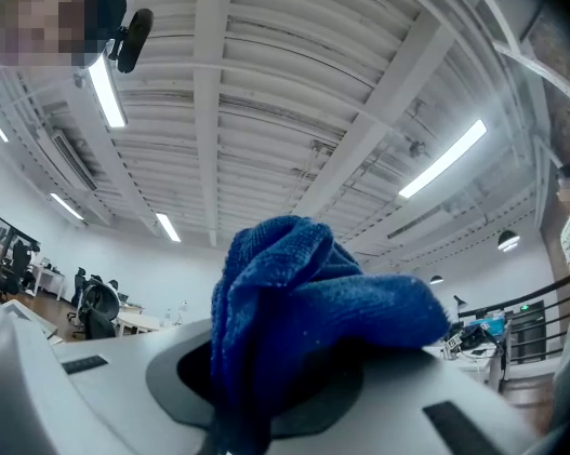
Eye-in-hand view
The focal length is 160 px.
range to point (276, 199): 8.6 feet
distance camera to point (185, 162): 6.4 feet
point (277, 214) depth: 9.8 feet
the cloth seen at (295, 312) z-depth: 0.2 feet
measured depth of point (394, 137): 5.3 feet
